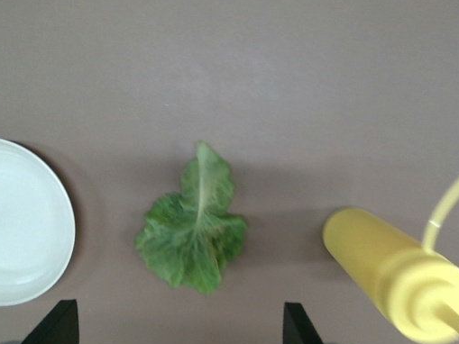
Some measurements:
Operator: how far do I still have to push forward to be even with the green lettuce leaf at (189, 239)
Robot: That'd be 0.226 meters.
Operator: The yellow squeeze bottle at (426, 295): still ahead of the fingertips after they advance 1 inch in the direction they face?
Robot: yes
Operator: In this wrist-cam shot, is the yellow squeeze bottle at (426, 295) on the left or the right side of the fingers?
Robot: Right, no doubt.
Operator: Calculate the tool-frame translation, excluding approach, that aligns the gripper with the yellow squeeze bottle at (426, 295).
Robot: Move 0.160 meters to the right and 0.024 meters down.
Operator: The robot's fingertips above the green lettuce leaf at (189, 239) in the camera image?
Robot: No.
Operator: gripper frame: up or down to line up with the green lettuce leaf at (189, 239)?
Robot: In gripper coordinates, the vertical direction toward the green lettuce leaf at (189, 239) is down.
